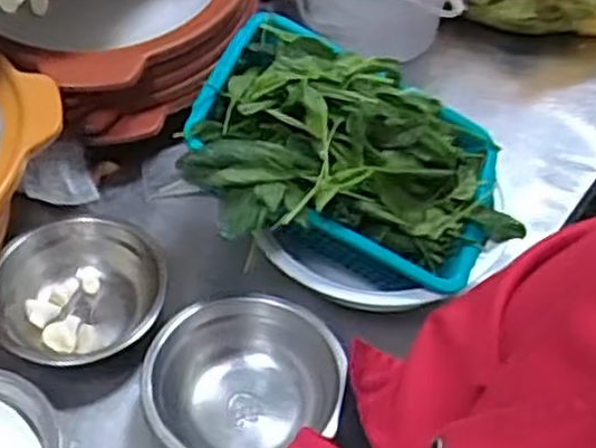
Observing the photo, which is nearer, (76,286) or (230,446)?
(230,446)

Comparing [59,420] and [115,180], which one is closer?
[59,420]

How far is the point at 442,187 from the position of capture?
0.791 m

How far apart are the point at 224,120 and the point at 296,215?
0.397 ft

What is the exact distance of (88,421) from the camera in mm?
767

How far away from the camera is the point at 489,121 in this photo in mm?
1053

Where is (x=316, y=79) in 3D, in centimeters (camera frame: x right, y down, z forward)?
(1.7, -13.3, 76.7)

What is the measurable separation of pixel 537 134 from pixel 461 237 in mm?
310

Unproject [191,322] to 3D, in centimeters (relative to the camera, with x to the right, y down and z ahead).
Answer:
(-9.6, 8.8, 74.8)

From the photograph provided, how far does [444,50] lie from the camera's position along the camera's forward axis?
44.33 inches

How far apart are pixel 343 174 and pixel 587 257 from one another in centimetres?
33.5

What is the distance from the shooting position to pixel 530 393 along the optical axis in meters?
0.299

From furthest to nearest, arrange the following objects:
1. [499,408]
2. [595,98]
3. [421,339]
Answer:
[595,98], [421,339], [499,408]

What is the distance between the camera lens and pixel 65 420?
0.764 metres

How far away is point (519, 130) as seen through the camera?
1043mm

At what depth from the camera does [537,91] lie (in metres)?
1.105

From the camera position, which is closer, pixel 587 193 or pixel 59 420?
pixel 59 420

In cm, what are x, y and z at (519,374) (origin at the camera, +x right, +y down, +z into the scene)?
(7.8, 5.3, 31.0)

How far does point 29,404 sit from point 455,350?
1.383 feet

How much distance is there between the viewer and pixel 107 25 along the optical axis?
0.969 metres

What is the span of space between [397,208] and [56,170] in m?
0.406

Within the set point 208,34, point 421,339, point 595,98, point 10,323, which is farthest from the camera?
point 595,98

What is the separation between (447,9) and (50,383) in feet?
2.136
